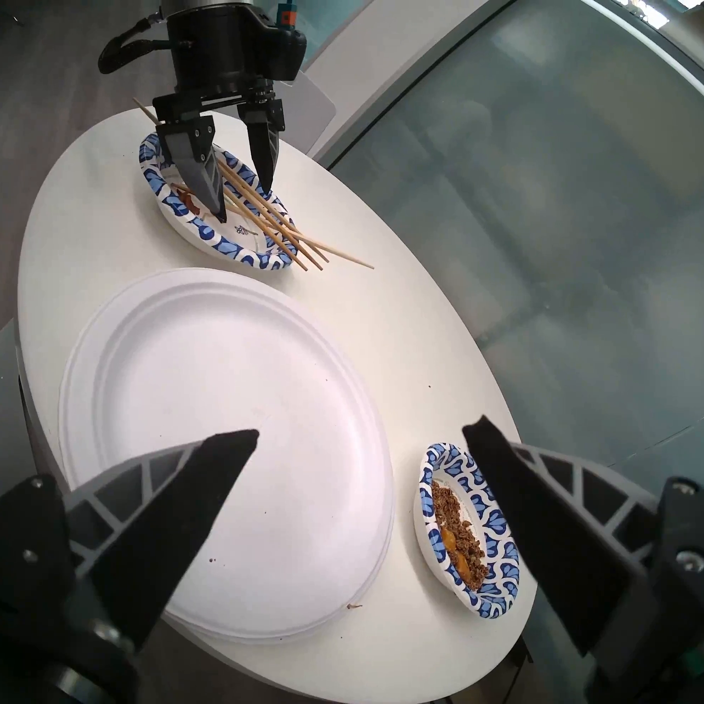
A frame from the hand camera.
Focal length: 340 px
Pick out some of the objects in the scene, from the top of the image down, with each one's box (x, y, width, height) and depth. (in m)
- blue patterned paper bowl: [139, 133, 154, 137], 0.375 m
- white round plate: [59, 269, 335, 373], 0.229 m
- blue patterned paper bowl: [413, 443, 106, 175], 0.394 m
- brown crumbly food: [432, 481, 56, 110], 0.346 m

